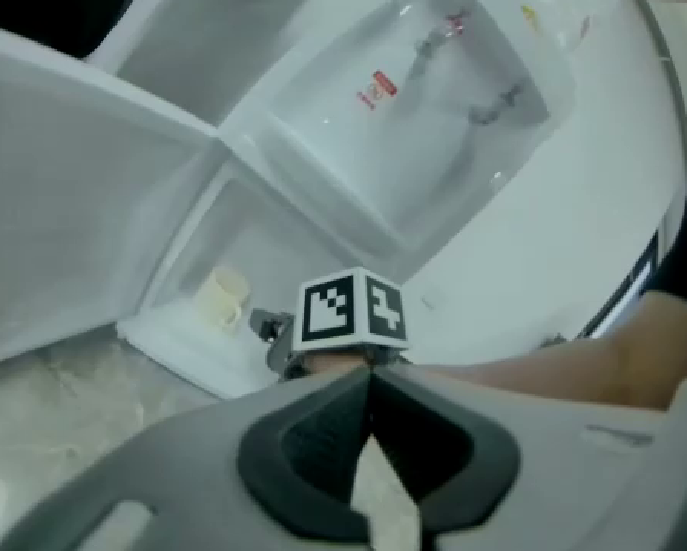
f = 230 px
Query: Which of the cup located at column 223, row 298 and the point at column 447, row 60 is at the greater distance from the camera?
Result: the cup located at column 223, row 298
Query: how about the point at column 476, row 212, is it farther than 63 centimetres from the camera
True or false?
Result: false
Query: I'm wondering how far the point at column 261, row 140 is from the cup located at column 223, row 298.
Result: 30.9 centimetres
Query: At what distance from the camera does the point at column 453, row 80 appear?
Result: 20.4 centimetres
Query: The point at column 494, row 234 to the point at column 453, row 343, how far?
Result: 50.4 centimetres
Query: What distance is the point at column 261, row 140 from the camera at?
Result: 20.3 centimetres
